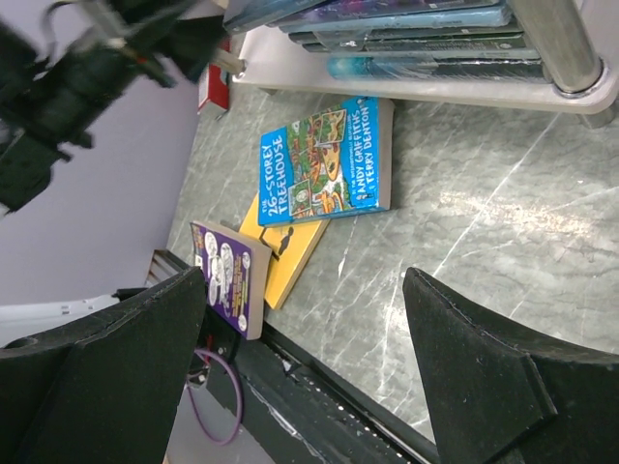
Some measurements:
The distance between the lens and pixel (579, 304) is 279 mm.
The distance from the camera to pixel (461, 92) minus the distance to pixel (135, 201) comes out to -492 mm.
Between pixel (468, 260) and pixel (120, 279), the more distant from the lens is pixel (120, 279).
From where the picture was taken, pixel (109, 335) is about 82 mm away.
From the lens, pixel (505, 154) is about 337 mm away.
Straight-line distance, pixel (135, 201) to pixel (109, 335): 793 mm.
